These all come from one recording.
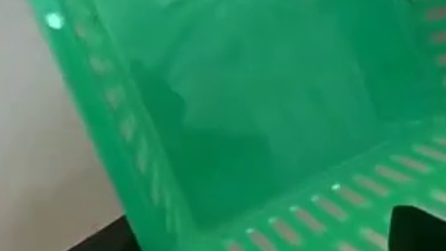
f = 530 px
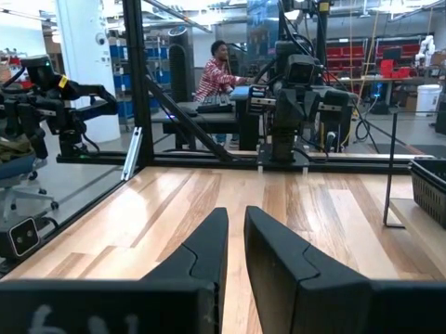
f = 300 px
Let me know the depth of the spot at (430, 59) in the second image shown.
It's 432.2 cm away.

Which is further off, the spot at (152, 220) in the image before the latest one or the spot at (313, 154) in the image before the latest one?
My answer is the spot at (313, 154) in the image before the latest one.

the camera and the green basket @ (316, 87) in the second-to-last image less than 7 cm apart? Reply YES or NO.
NO

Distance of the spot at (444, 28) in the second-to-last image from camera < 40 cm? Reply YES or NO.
YES

